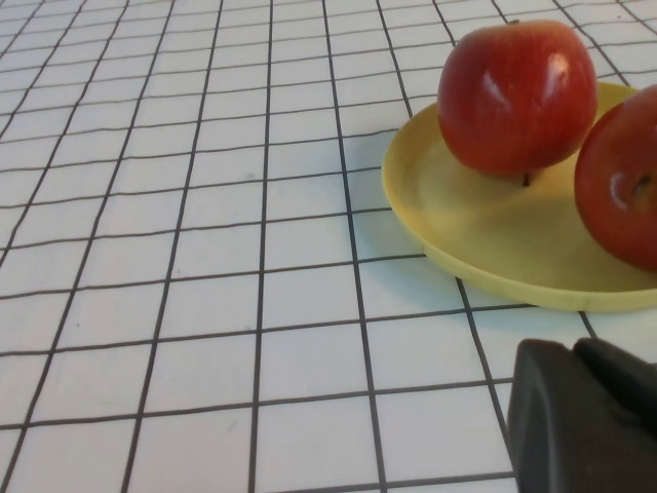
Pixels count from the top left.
Looking through the camera, the point at 586,192 is about 27.8 cm away.
From the lens, the point at 627,249 is about 26.9 cm away.
Straight-line distance, the point at 15,365 to the point at 627,249: 27.9 cm.
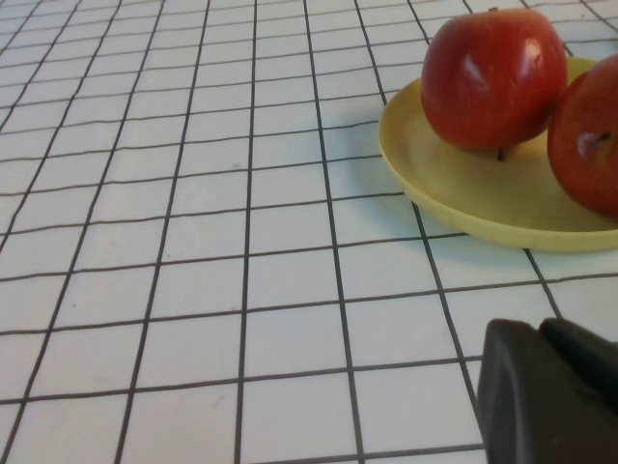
Looking through the camera, the point at 445,363 is about 25.2 cm away.
From the lens, the point at 231,383 is about 25.8 cm away.
Straight-line distance, the point at 161,266 to the point at 231,383: 9.0 cm.
